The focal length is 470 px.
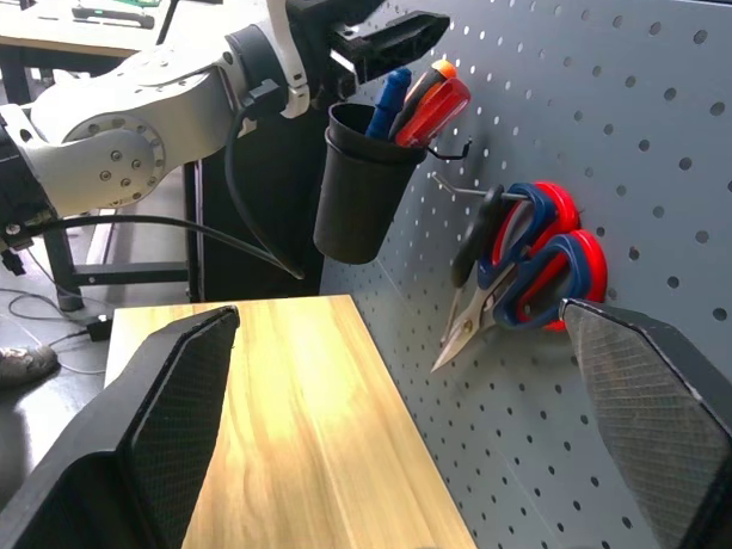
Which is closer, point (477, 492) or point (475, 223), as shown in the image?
point (475, 223)

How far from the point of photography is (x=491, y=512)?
1.143 feet

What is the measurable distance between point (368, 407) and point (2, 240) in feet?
1.119

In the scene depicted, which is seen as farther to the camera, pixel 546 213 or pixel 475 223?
pixel 475 223

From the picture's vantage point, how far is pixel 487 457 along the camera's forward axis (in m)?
0.350

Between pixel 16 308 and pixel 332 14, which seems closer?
pixel 332 14

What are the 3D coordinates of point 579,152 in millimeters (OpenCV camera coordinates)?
(117, -67, 257)

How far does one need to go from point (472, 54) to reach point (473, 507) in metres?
0.350

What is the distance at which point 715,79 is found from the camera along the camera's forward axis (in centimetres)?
19.0

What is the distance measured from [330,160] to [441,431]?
0.827 ft

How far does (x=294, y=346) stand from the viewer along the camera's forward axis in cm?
53.8

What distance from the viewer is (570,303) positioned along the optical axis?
108 mm

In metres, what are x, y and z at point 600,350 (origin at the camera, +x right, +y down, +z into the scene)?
(0.046, 0.015, 0.092)

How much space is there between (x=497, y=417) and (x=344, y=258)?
170mm

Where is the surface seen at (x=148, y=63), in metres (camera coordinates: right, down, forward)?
(-0.121, -0.117, 0.259)

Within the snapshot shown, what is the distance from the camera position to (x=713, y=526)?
64mm

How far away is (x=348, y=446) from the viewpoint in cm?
43.1

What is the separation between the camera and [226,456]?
40.4 cm

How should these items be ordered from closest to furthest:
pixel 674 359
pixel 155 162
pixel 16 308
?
1. pixel 674 359
2. pixel 155 162
3. pixel 16 308

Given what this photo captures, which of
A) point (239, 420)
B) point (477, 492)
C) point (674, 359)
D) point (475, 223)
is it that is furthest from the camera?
point (239, 420)

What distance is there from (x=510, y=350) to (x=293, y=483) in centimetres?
21.6

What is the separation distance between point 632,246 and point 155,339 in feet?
0.732

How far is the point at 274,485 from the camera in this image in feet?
1.275
